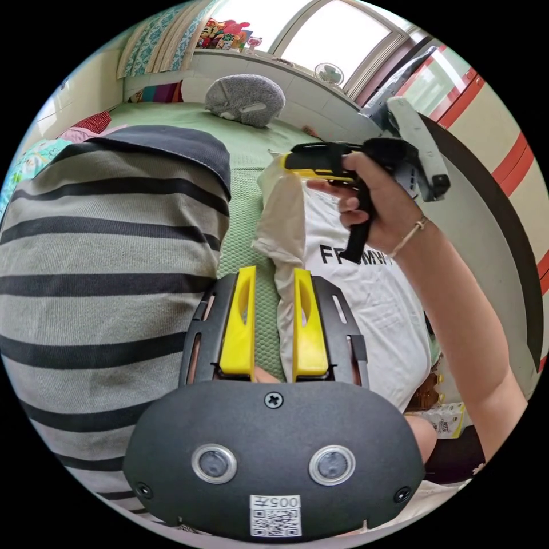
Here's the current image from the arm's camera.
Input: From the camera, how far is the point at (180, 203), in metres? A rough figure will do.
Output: 0.09
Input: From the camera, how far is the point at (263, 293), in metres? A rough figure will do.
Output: 0.23
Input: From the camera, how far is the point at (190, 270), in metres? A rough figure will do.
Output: 0.09
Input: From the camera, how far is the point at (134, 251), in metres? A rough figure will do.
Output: 0.07
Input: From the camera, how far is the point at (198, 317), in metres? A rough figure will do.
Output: 0.08
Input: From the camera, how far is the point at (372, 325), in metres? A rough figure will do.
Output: 0.29
